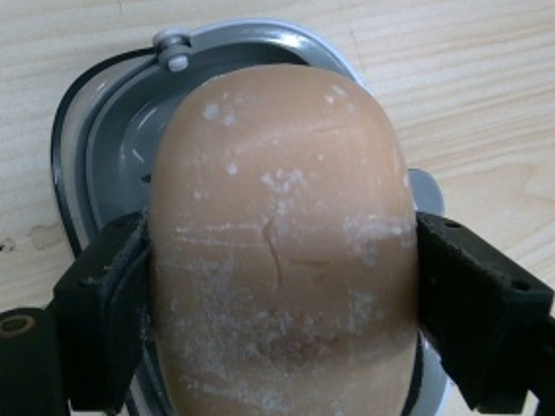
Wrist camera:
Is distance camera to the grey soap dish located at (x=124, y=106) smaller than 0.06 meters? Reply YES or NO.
NO

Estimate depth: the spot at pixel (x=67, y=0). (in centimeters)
15.2 centimeters

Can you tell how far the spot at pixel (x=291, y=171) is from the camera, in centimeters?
8.0 centimeters

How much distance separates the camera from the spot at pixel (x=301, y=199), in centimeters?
7.9 centimeters

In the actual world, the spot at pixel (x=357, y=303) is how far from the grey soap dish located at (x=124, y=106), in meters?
0.094 meters

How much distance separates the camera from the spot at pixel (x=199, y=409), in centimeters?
8.1 centimeters

